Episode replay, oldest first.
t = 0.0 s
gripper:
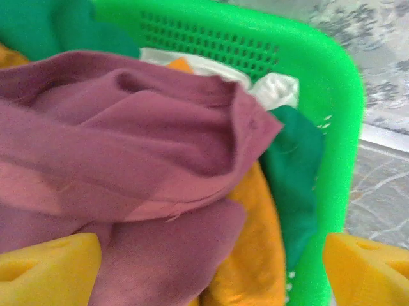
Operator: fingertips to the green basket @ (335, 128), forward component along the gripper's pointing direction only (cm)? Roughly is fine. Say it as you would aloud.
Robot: ten centimetres
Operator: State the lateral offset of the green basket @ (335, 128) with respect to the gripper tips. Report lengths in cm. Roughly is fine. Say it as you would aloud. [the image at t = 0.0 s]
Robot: right by nine centimetres
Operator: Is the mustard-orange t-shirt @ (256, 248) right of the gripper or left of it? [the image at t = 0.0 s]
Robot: right
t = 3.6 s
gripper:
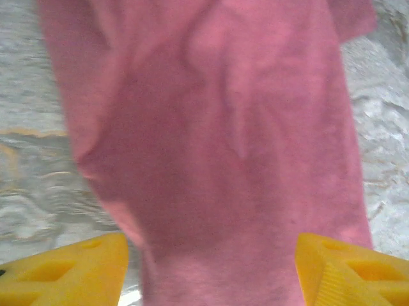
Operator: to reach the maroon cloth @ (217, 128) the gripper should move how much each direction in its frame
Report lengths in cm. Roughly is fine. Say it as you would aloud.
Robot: right by zero centimetres, up by two centimetres and forward by eight centimetres
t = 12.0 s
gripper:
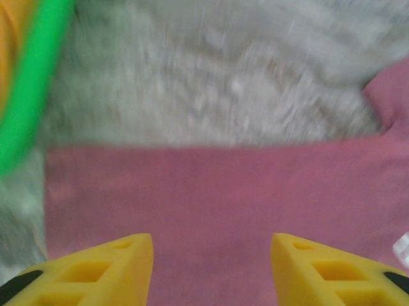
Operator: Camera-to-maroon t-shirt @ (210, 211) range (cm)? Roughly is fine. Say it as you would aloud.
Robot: twenty-four centimetres
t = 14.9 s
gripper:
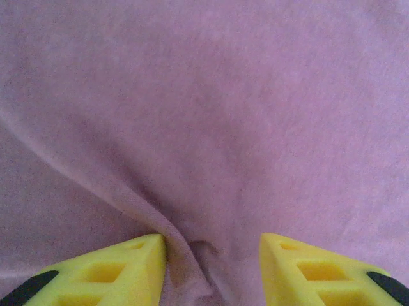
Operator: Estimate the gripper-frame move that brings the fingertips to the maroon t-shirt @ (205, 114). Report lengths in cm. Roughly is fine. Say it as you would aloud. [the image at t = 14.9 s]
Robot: left by zero centimetres, up by four centimetres and forward by three centimetres
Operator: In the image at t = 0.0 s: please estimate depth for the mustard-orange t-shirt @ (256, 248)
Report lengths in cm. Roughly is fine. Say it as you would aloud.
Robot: fourteen centimetres
